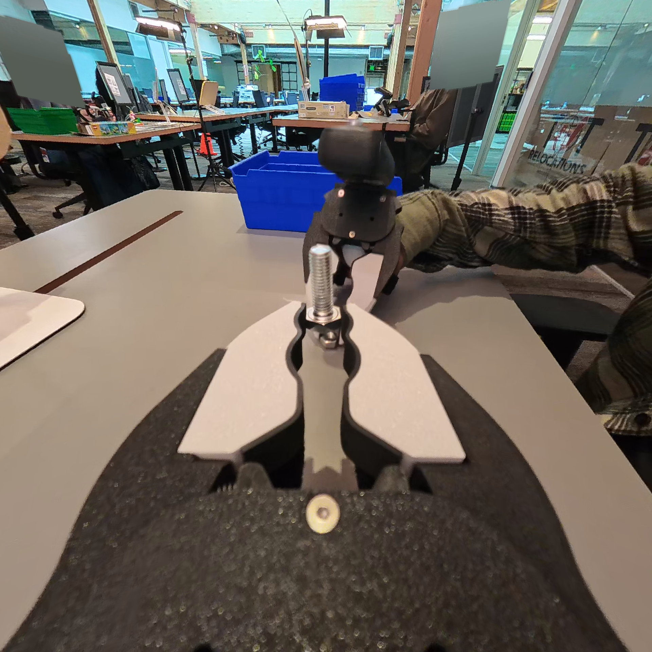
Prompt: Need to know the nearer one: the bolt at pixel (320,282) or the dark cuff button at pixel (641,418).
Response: the bolt

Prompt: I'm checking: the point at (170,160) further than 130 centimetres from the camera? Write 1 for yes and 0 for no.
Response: 1

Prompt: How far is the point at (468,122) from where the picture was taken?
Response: ~143.0 centimetres

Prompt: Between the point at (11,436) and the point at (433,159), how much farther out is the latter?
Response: ~179.3 centimetres

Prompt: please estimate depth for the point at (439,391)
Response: ~8.0 centimetres

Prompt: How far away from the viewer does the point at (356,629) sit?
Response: ~3.8 centimetres

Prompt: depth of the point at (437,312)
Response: ~32.6 centimetres

